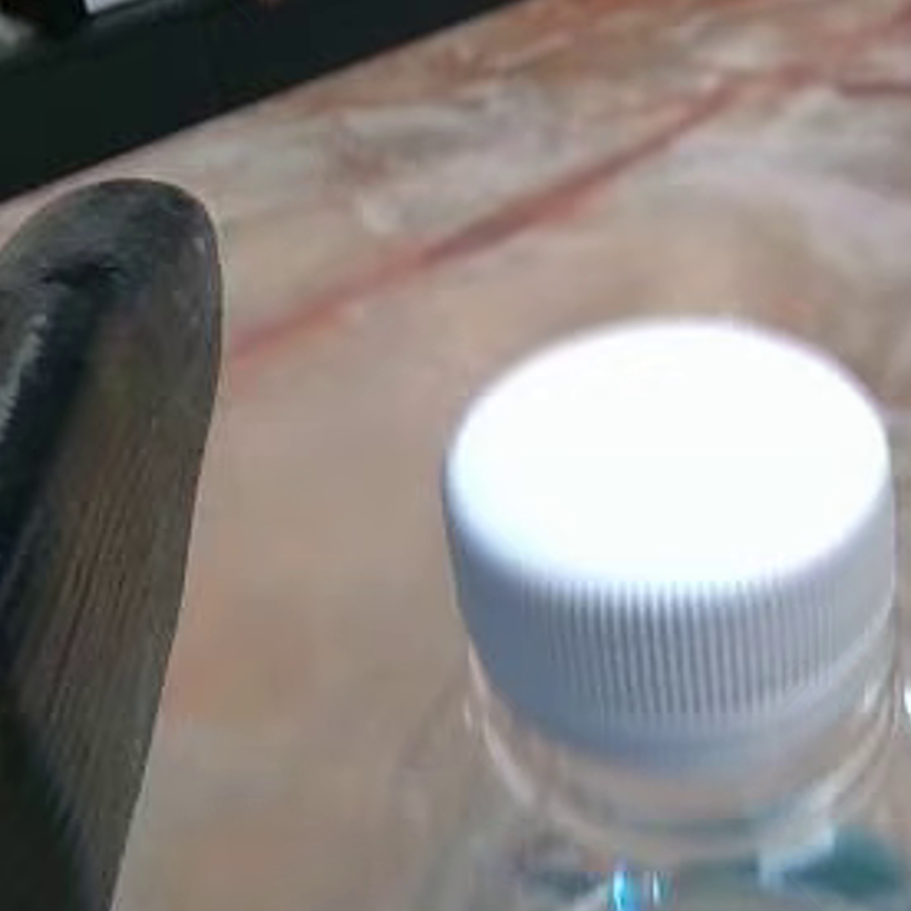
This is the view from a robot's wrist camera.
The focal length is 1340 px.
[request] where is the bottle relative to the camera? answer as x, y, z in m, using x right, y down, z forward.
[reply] (0.012, 0.028, 0.084)
